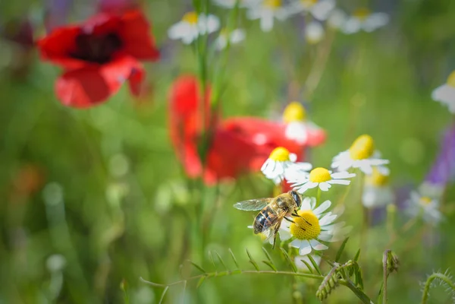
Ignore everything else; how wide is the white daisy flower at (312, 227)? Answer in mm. 17 mm
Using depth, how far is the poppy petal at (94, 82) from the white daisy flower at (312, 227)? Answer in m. 0.139 m
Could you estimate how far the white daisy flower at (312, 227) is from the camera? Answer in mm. 223 mm
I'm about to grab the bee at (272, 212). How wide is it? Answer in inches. 0.7 in
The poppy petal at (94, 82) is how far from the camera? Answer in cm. 33.0 cm
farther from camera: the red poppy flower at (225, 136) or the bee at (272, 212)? The red poppy flower
